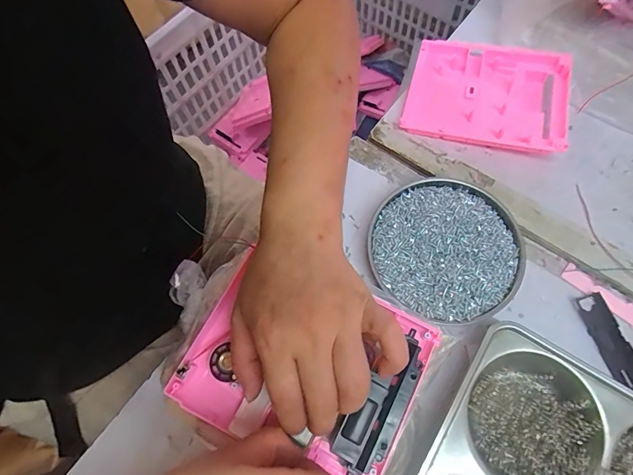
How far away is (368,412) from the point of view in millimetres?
257

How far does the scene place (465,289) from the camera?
331 mm

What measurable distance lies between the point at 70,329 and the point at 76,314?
0.046ft

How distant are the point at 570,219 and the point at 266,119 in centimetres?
82.1

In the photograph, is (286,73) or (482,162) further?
(482,162)

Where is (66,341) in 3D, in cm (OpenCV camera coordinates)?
(-23.6, 9.9, 39.6)

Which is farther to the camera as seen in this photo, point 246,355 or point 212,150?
point 212,150

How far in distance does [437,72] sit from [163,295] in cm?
37.7

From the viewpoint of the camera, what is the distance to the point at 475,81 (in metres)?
0.417

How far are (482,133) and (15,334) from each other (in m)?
0.481

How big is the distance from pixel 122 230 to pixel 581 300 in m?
0.436

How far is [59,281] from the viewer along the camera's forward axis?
39.7 cm

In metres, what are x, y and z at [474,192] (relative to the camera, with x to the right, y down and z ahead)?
(0.150, -0.043, 0.366)

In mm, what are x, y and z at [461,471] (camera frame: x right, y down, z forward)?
(103, 166, 276)

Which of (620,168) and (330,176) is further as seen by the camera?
(620,168)

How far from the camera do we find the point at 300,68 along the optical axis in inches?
11.91

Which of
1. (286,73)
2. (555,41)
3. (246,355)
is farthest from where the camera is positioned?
(555,41)

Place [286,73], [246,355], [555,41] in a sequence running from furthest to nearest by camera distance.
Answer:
[555,41] → [286,73] → [246,355]

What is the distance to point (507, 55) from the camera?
411mm

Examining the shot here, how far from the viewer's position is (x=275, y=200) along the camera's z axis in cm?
28.1

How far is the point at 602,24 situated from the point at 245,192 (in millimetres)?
449

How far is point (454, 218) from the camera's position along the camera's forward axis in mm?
349

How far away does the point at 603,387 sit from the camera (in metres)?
0.282
